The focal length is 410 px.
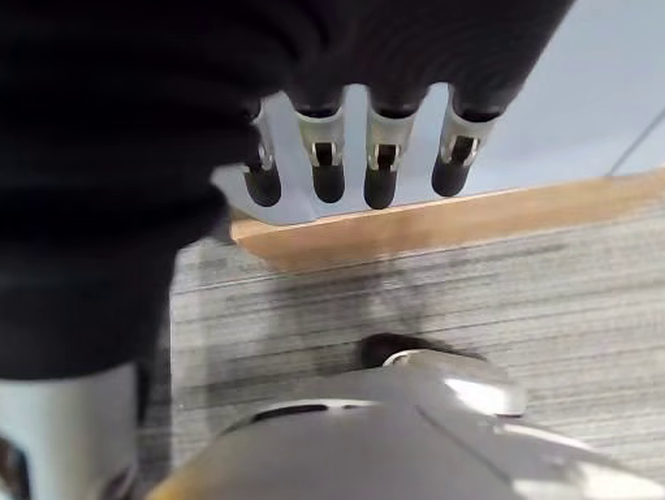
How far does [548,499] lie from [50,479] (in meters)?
0.122

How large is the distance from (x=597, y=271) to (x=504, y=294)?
129mm

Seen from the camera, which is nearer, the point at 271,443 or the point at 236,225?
the point at 271,443

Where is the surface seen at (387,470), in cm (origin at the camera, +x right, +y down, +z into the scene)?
(1.6, 6.4, 11.6)

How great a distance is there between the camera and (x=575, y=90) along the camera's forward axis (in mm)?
243

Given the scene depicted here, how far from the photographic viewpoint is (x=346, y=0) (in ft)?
0.220

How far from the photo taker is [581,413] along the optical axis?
51.5 cm

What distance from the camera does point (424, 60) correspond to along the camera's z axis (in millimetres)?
89

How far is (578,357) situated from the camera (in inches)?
20.87

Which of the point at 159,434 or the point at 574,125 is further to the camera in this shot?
the point at 159,434

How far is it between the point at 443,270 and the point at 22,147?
56.1 centimetres

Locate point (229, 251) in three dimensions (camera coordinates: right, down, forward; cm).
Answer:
(-15.4, 0.3, 61.5)

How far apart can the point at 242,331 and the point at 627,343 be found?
52.2cm

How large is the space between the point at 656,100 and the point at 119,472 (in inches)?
13.65

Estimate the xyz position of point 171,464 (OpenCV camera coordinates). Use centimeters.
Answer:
(-22.0, 29.3, 55.7)

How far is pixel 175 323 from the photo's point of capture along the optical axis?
60.0 centimetres

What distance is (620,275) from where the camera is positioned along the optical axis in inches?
21.38

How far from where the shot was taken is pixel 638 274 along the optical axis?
540mm

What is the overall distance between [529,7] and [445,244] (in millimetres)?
518

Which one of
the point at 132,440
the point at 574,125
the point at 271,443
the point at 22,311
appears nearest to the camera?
the point at 22,311

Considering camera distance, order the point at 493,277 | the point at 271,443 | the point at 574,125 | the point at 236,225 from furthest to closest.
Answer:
the point at 493,277
the point at 236,225
the point at 574,125
the point at 271,443

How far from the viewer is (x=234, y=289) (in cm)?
60.1

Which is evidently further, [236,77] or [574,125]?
[574,125]
